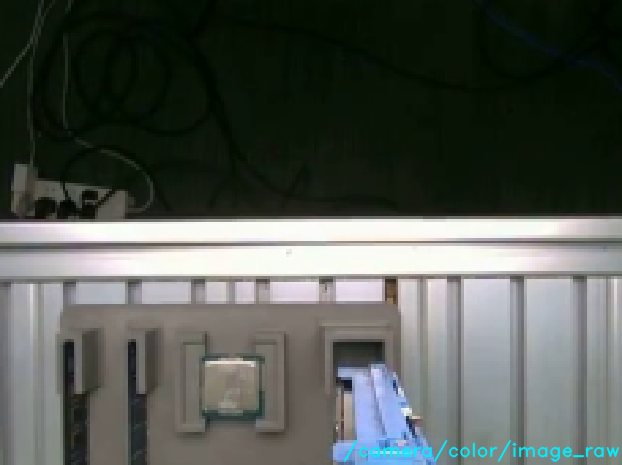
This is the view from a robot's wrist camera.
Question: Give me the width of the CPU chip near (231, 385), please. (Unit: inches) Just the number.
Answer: 1.4

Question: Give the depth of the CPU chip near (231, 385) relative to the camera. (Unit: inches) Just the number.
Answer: 13.4

